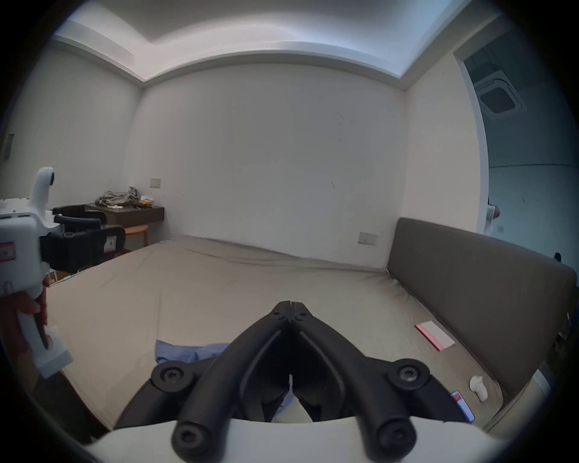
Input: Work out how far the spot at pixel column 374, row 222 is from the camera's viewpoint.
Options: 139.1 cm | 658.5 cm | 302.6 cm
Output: 139.1 cm
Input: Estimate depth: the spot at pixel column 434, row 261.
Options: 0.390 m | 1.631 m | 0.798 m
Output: 0.798 m
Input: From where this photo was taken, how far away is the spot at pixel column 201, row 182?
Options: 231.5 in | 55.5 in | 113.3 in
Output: 55.5 in
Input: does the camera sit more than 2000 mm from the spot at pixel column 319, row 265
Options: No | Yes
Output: No
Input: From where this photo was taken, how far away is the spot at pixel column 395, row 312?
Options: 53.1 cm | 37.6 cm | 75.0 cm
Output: 75.0 cm
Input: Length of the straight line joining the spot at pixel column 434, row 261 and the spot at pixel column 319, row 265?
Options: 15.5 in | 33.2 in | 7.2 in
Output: 33.2 in
